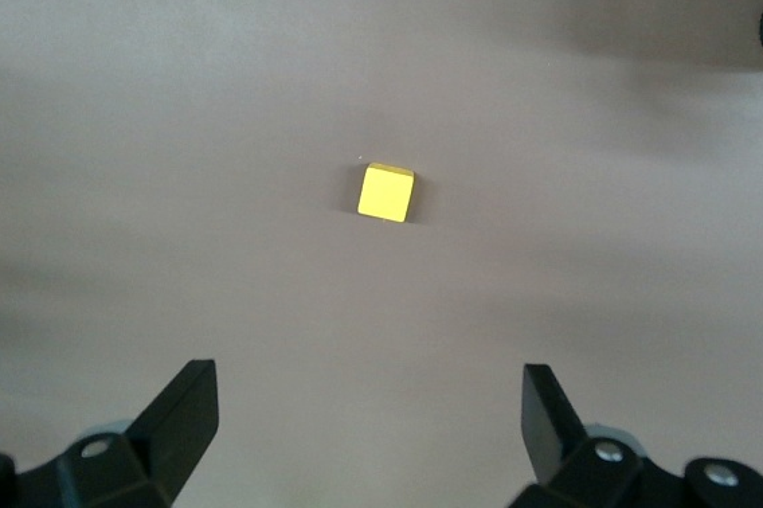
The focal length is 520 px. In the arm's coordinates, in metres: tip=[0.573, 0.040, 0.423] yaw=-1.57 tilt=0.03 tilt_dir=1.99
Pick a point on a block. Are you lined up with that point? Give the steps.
Block: at (386, 195)
Going straight down, the gripper lands at: (404, 199)
Offset right in the image ~ -0.019 m
Offset up in the image ~ 0.004 m
Image right, in the arm's axes = (cos(yaw), sin(yaw)) = (cos(-1.57), sin(-1.57)) = (0.001, -1.000)
Image up, in the arm's axes = (-sin(yaw), cos(yaw)) = (1.000, 0.001)
Move = offset right * image right + offset up * image up = -0.019 * (0.001, -1.000) + 0.004 * (1.000, 0.001) = (0.004, 0.019) m
Goal = tip + move = (0.573, 0.040) + (0.004, 0.019) = (0.577, 0.059) m
Length of the move = sqrt(0.004**2 + 0.019**2) = 0.019 m
Lined up (within 0.02 m)? 0.019 < 0.02, so yes
